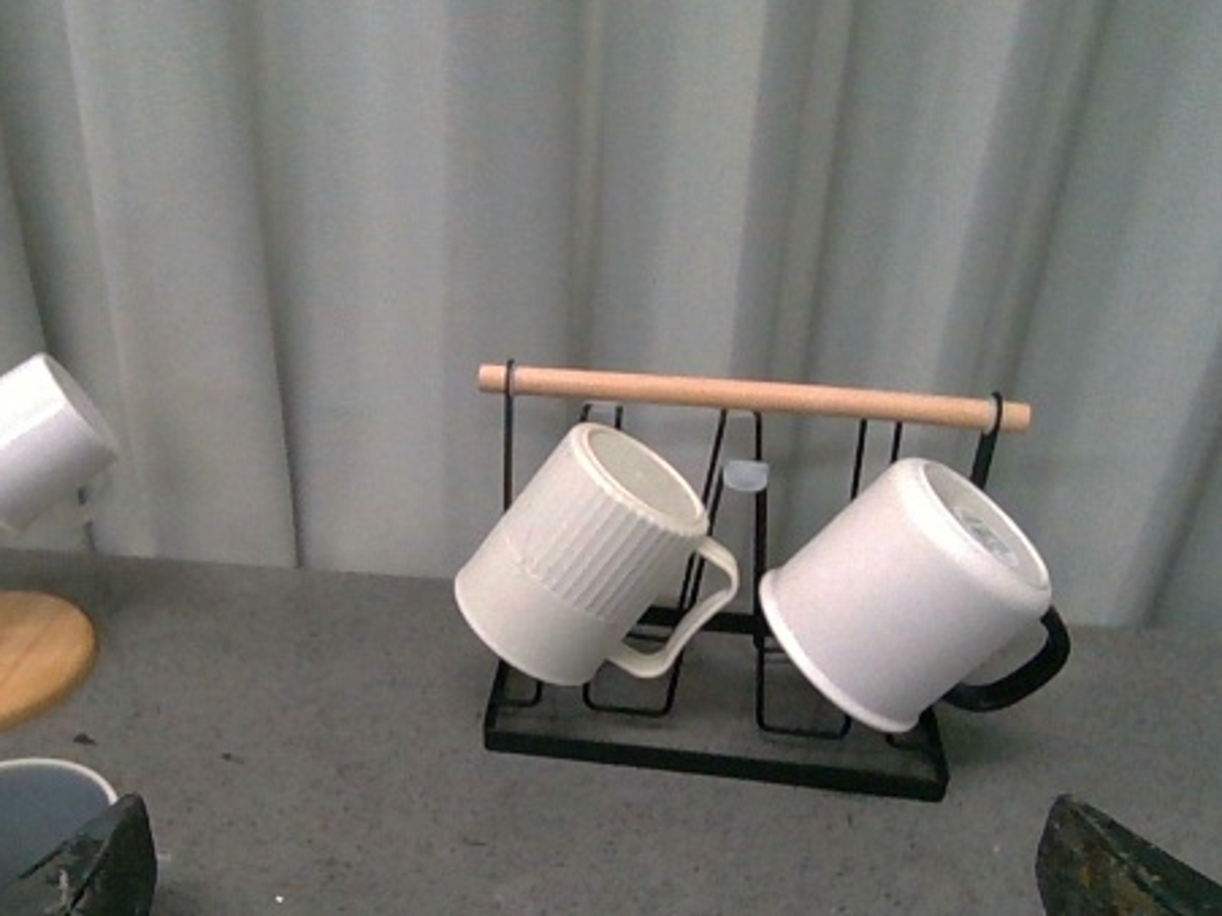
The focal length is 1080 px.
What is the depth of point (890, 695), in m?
0.459
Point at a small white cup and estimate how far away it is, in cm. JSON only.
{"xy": [25, 440], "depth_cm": 52.3}
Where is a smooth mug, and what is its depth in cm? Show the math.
Location: (922, 581)
Opposite edges: (829, 695), (1019, 530)
Apparent size = √((1019 - 829)² + (695 - 530)²) = 252 px
Actual size ≈ 10.8 cm
Distance from the camera = focal length · actual size / apparent size = 1080 · 10.8 / 252 = 46.3 cm
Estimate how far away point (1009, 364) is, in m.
0.628
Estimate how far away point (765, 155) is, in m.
0.543
